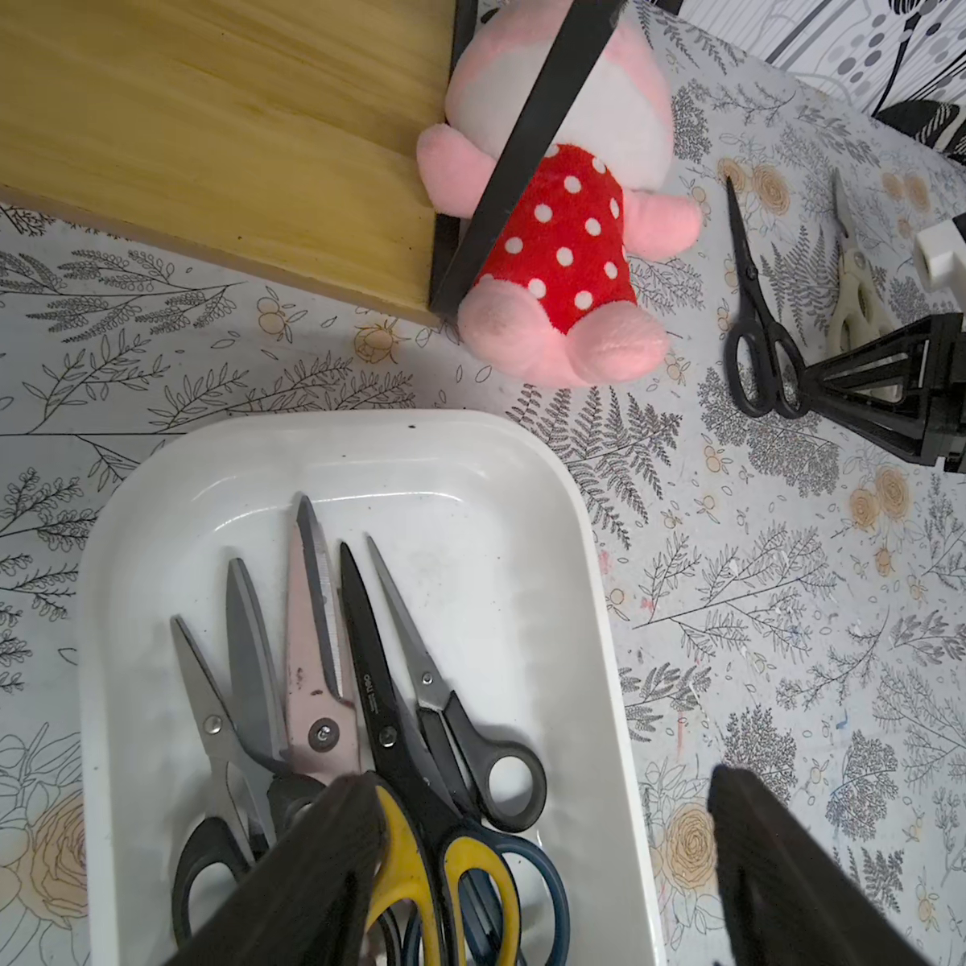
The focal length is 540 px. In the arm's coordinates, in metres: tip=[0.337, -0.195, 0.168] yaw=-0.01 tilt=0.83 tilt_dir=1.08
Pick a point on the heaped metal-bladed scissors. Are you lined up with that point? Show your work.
Heaped metal-bladed scissors: pixel (338, 695)
Going straight down, the gripper lands at: (375, 700)
Error right in the image: about -0.014 m
Error up in the image: about 0.002 m
Image right, in the arm's axes = (cos(yaw), sin(yaw)) = (cos(-0.01), sin(-0.01)) = (1.000, -0.010)
Image up, in the arm's axes = (-sin(yaw), cos(yaw)) = (0.010, 1.000)
Move = error right * image right + error up * image up = -0.014 * (1.000, -0.010) + 0.002 * (0.010, 1.000) = (-0.014, 0.002) m
New position = tip + move = (0.337, -0.195) + (-0.014, 0.002) = (0.323, -0.193) m
Length of the move = sqrt((-0.014)^2 + 0.002^2) = 0.014 m
Lined up (within 0.02 m)? 0.014 < 0.02, so yes
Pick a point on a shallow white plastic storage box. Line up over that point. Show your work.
Shallow white plastic storage box: pixel (588, 586)
Going straight down, the gripper lands at: (375, 700)
Error right in the image: about 0.072 m
Error up in the image: about 0.042 m
Image right, in the arm's axes = (cos(yaw), sin(yaw)) = (cos(-0.01), sin(-0.01)) = (1.000, -0.010)
Image up, in the arm's axes = (-sin(yaw), cos(yaw)) = (0.010, 1.000)
Move = error right * image right + error up * image up = 0.072 * (1.000, -0.010) + 0.042 * (0.010, 1.000) = (0.072, 0.041) m
New position = tip + move = (0.337, -0.195) + (0.072, 0.041) = (0.409, -0.154) m
Length of the move = sqrt(0.072^2 + 0.041^2) = 0.083 m
Lined up already (within 0.02 m)? 0.083 >= 0.02, so no
